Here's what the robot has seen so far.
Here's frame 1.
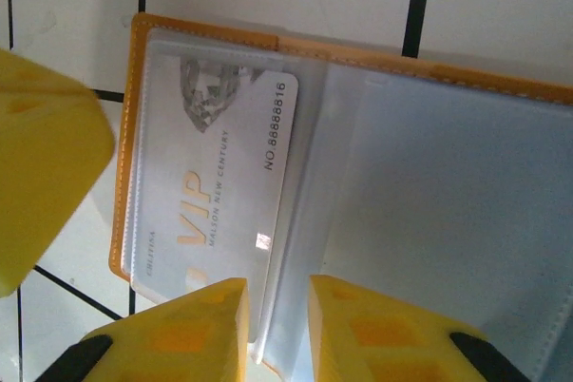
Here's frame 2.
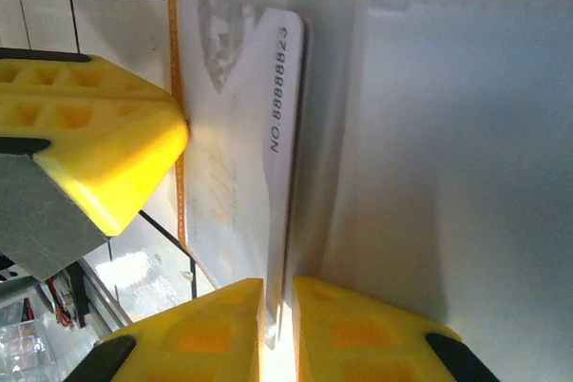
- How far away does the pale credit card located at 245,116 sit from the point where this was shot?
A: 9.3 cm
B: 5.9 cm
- A
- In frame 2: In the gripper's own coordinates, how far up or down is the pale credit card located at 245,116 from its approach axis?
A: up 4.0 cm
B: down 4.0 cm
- A
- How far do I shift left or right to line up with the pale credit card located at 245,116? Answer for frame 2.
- left 0.8 cm
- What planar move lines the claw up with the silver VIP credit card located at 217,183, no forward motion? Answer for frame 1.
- left 1.9 cm / up 1.1 cm
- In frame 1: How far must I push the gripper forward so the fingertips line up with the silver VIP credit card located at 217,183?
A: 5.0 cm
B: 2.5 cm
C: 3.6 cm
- C
